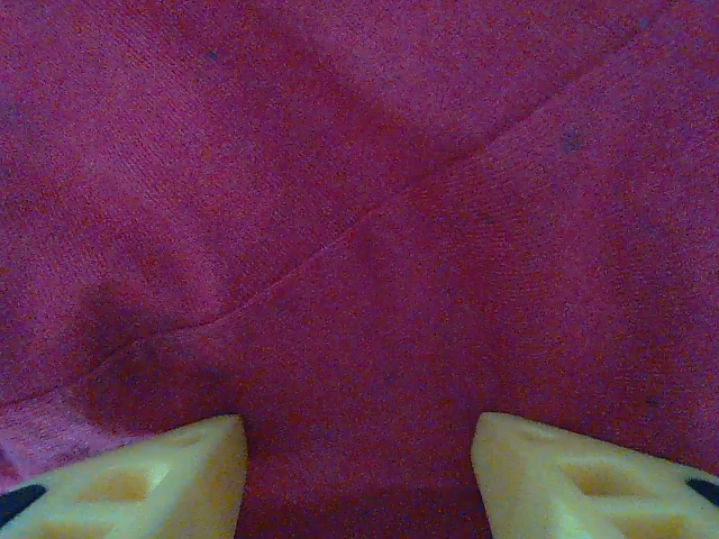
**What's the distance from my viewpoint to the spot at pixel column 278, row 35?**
7.9 centimetres.

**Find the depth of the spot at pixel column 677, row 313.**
7.9 centimetres.

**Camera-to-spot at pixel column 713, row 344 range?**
7.8 centimetres.

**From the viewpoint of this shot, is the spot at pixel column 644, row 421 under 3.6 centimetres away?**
Nope.

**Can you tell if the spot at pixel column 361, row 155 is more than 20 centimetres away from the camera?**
Nope.

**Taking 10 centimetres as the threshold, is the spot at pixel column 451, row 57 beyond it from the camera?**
Nope.

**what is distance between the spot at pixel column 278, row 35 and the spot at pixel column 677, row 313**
8.8 centimetres.

